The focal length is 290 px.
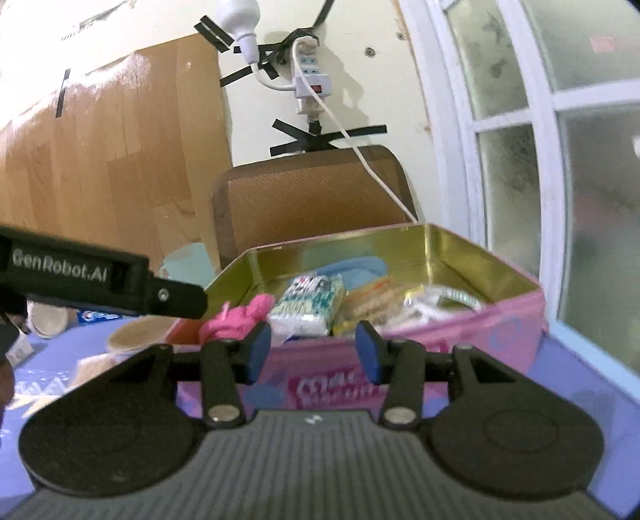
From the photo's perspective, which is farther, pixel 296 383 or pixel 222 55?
pixel 222 55

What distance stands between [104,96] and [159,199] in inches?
10.84

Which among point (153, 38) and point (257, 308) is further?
point (153, 38)

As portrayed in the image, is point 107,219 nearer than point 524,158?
No

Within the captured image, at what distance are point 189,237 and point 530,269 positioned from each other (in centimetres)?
61.7

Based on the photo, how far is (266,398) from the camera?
185 millimetres

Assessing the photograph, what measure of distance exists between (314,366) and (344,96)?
0.510 m

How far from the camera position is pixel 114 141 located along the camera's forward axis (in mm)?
470

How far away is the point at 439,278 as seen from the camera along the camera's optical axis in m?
0.393

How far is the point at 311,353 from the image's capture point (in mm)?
171

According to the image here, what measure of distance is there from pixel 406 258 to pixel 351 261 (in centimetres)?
9.9

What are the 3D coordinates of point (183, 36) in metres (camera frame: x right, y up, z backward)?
(-0.265, 0.452, -0.442)

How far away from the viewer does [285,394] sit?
183mm

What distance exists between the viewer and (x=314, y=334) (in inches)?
9.47

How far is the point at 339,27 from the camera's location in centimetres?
47.9

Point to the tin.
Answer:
[460, 340]

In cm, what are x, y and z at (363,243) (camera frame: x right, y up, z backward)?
(7.9, 2.1, -46.0)

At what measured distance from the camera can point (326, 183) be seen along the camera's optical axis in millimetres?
508
